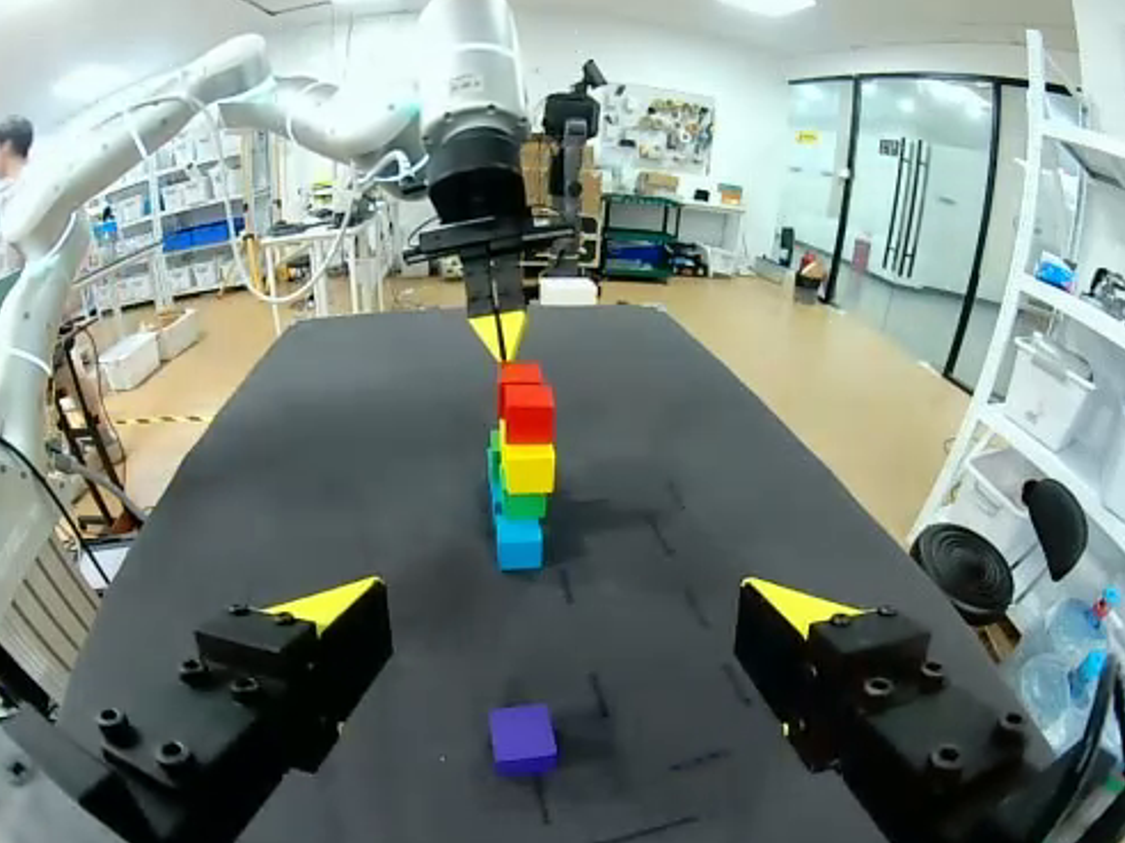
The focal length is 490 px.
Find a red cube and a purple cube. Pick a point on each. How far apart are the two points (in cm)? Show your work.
Red cube: at (528, 399), depth ≈ 30.7 cm
Purple cube: at (523, 736), depth ≈ 19.7 cm
Offset across the image ≈ 16.6 cm
Depth offset = 30.7 − 19.7 = 11.0 cm
Total distance = √(offset across the image² + depth offset²) = √(16.6² + 11.0²) = 19.9 cm
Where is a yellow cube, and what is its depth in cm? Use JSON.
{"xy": [528, 466], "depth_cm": 30.8}
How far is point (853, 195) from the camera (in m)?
3.568
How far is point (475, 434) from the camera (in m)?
0.484
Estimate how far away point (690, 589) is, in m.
0.325
